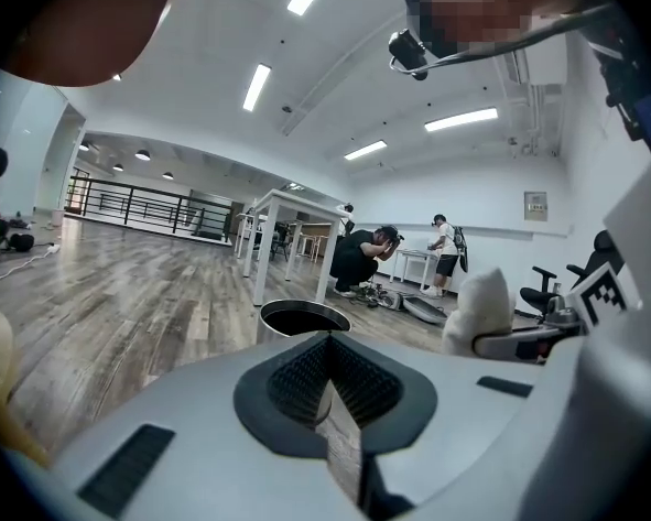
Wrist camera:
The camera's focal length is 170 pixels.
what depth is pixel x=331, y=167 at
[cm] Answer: 493.9
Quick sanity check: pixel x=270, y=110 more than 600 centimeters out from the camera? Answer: No.
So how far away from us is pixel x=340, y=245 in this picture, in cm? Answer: 177.6
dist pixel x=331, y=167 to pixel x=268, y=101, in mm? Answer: 2704
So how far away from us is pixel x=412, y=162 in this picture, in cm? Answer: 364.6
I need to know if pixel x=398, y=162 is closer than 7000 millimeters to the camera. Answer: Yes.
